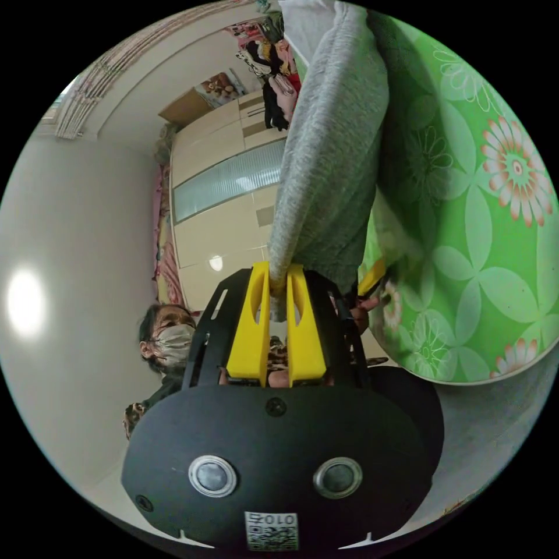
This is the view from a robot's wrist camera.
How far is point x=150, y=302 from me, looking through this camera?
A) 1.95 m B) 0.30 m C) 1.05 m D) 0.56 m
A
